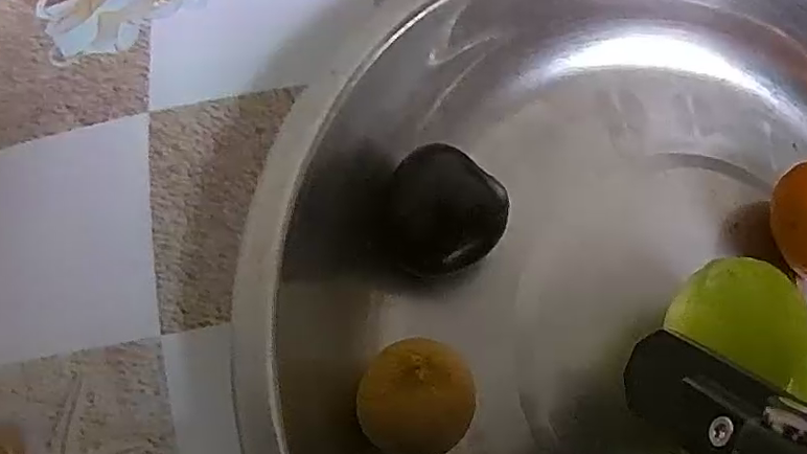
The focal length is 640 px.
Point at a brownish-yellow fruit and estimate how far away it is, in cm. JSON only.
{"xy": [418, 396], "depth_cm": 12.8}
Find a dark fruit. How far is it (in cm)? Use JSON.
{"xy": [441, 203], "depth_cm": 13.9}
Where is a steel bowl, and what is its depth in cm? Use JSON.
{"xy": [639, 81], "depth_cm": 18.0}
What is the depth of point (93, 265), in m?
0.140
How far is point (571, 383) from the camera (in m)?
0.157
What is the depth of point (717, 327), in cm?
13.0
